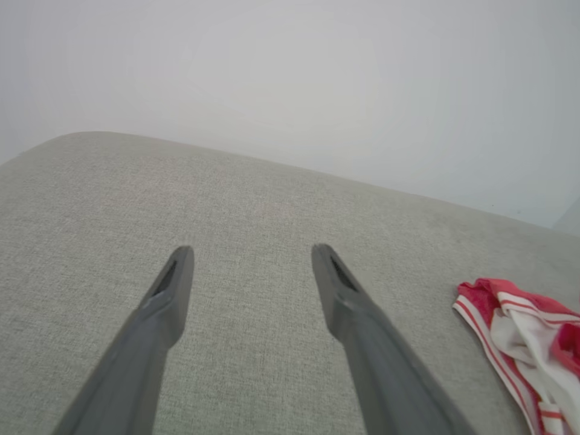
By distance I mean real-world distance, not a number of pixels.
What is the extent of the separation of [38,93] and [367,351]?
756 mm

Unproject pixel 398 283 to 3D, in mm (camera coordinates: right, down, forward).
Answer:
(93, 56, 268)

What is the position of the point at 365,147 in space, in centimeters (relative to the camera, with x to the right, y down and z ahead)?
(15.4, -14.6, 62.9)

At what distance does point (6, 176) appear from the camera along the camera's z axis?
28.1 cm

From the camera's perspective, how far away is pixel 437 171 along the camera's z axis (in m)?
0.668

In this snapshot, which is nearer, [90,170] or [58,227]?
[58,227]

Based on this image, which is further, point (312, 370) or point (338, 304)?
point (312, 370)

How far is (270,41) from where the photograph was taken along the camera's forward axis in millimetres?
507

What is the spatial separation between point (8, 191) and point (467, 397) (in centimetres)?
42.5

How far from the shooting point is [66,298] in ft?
0.620

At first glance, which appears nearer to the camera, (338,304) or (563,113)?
(338,304)

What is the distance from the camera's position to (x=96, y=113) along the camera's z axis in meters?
0.557

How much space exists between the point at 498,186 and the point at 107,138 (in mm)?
784

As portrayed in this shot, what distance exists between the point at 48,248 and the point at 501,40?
0.719 metres

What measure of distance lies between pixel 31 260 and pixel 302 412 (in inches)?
8.71

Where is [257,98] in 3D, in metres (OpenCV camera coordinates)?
(-0.062, -0.230, 0.562)

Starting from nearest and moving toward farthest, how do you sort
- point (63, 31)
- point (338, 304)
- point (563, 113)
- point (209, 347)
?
point (338, 304)
point (209, 347)
point (63, 31)
point (563, 113)

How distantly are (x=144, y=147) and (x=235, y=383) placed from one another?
0.339 metres

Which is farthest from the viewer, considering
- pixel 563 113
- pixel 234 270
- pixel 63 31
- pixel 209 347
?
pixel 563 113

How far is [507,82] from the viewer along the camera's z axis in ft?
1.865

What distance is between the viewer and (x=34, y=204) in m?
0.251

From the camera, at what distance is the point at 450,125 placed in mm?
612

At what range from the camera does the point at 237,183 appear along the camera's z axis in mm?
349
